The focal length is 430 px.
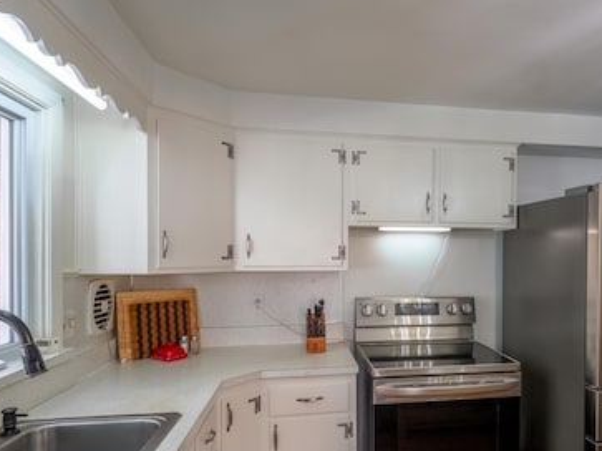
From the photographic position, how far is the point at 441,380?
1922 mm

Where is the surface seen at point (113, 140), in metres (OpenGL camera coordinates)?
(-0.79, 0.36, -2.11)

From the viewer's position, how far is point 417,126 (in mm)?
2384

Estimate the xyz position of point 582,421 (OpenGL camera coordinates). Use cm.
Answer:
(133, -93, -176)

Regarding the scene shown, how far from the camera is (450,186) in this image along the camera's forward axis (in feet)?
7.84

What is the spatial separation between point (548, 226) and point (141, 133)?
6.68 ft

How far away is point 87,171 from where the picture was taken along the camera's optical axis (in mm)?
2109

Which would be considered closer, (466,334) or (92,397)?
(92,397)

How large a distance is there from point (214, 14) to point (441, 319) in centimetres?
199

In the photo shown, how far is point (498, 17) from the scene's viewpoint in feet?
4.90

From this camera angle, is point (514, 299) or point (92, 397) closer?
point (92, 397)

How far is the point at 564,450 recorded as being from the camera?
1.87 m

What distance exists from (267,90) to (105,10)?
0.86 m

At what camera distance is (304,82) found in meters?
2.22

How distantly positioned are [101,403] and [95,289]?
0.70m

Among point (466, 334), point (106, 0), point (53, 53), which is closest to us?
point (53, 53)

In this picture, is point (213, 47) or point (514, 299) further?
point (514, 299)

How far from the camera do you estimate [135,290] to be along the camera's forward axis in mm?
2472

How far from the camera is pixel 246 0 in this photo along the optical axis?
5.20ft

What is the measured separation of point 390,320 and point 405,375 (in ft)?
2.07

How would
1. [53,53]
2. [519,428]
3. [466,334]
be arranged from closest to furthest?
[53,53] → [519,428] → [466,334]

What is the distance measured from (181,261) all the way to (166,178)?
0.39 meters

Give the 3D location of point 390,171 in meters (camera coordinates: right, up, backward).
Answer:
(0.52, 0.30, -2.40)
